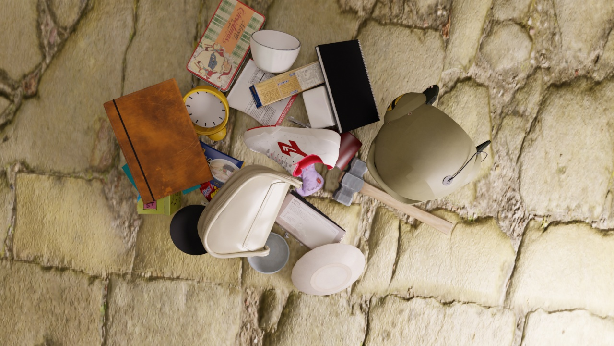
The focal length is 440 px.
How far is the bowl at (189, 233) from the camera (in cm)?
108.4
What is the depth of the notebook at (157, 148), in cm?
95.9
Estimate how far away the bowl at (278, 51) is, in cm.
102.1
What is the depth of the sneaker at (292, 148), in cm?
103.4
